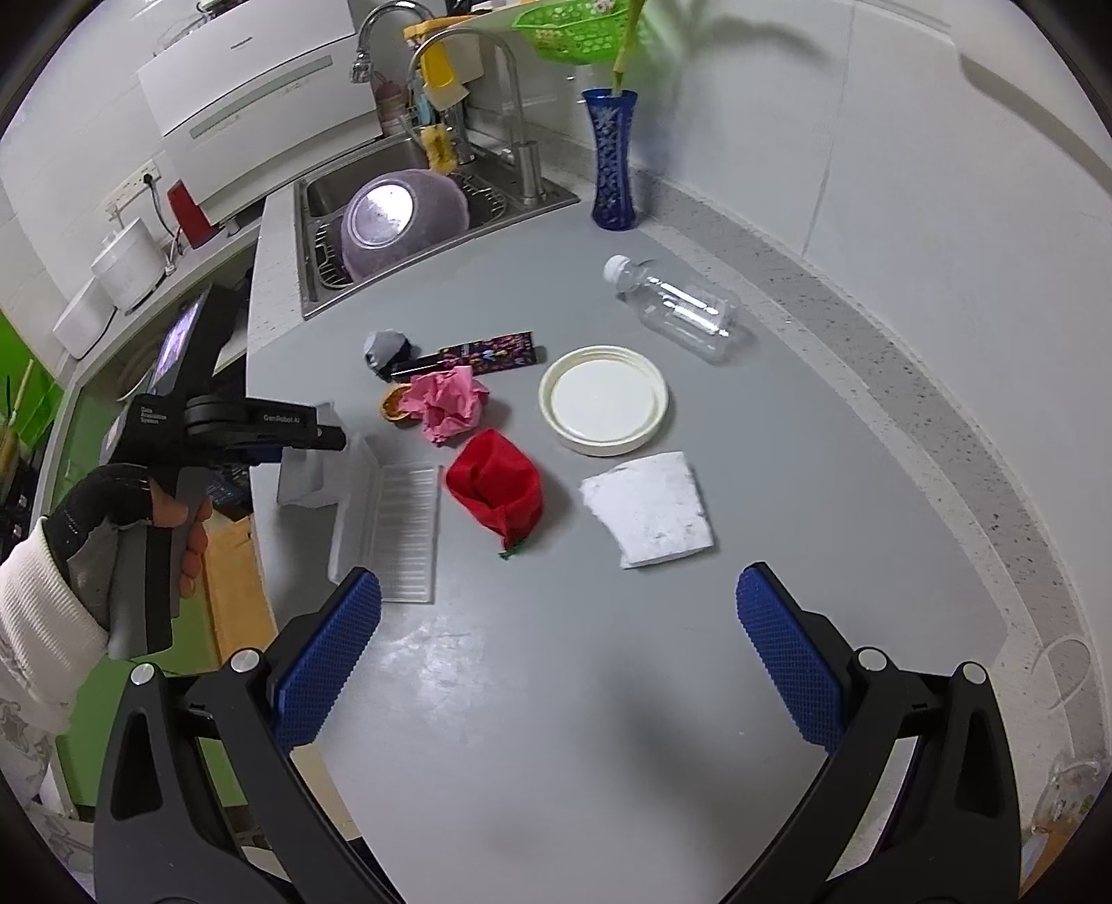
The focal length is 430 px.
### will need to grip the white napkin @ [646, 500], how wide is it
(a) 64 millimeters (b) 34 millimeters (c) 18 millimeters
(a)

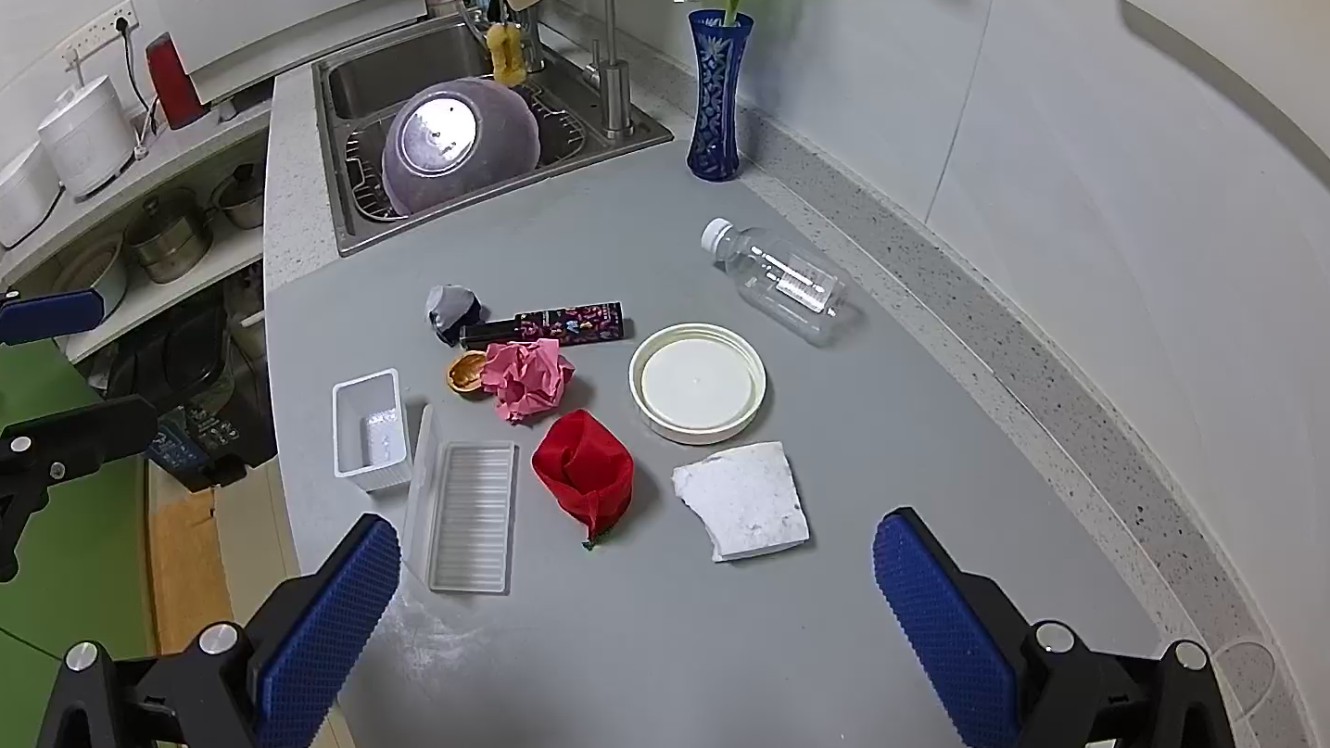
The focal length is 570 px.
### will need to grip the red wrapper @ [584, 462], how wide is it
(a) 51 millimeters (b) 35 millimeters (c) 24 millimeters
(a)

